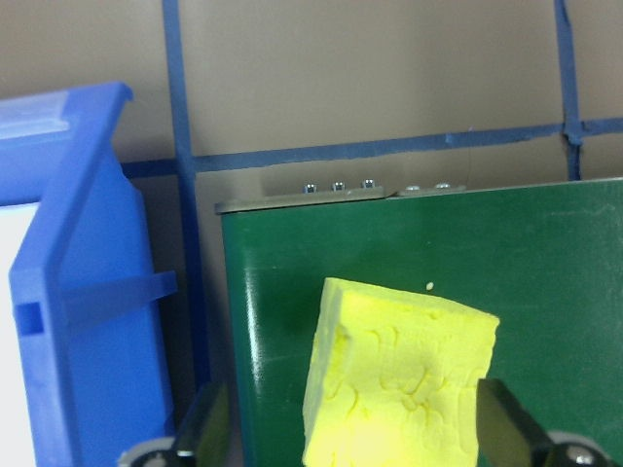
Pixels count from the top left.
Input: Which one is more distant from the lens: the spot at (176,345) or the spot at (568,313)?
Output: spot at (176,345)
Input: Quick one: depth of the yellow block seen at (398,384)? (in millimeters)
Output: 163
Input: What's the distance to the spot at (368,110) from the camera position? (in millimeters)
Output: 282
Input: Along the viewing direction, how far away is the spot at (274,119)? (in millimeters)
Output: 283
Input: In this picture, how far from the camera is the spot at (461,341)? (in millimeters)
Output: 164
